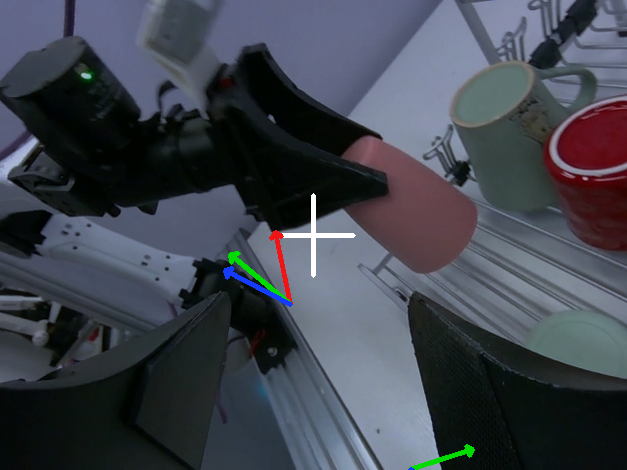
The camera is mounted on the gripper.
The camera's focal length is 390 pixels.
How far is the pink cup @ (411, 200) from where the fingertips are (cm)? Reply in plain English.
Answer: The separation between the fingertips and the pink cup @ (411, 200) measures 13.9 cm.
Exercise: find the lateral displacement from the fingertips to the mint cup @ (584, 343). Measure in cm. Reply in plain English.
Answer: The horizontal offset in the image from the tool tip to the mint cup @ (584, 343) is 13.3 cm right.
